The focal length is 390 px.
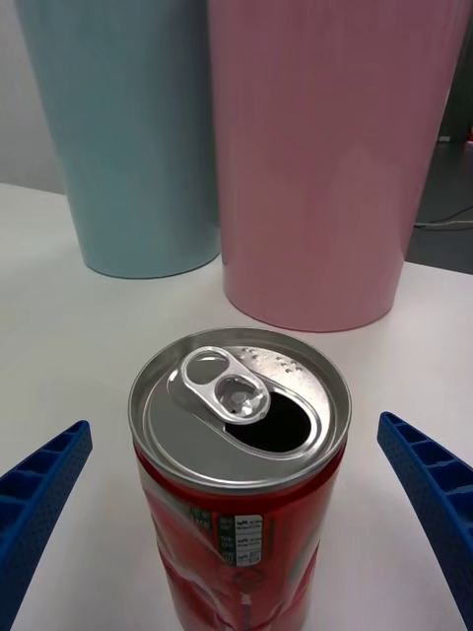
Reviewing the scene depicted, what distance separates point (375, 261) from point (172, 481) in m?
0.23

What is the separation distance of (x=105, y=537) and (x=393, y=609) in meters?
0.12

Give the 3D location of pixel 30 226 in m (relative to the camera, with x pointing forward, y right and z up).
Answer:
(0.488, -0.258, 0.117)

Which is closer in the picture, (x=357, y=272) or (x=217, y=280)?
(x=357, y=272)

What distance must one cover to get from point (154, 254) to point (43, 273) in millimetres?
118

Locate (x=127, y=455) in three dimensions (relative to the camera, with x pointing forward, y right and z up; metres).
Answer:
(0.201, -0.055, -0.071)

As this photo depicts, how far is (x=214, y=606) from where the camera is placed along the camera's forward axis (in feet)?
0.34

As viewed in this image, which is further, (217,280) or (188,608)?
(217,280)

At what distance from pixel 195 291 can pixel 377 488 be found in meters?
0.22

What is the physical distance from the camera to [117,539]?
165 millimetres

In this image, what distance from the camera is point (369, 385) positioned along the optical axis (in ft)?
0.79

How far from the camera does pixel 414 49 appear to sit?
0.630 feet

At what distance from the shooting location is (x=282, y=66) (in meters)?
0.20

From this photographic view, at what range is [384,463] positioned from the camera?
7.64 inches

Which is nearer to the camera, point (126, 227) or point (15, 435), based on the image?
point (15, 435)

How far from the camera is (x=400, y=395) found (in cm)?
23.4

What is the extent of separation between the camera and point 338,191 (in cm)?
22.9

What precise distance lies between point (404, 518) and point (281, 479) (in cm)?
13.0

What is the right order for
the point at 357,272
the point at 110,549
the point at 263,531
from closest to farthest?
the point at 263,531, the point at 110,549, the point at 357,272

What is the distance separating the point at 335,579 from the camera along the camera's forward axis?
151 millimetres

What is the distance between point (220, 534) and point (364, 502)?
122 mm

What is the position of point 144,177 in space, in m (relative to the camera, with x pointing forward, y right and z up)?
(0.315, -0.072, 0.115)

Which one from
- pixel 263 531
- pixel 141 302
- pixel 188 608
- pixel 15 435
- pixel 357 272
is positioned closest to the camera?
pixel 263 531
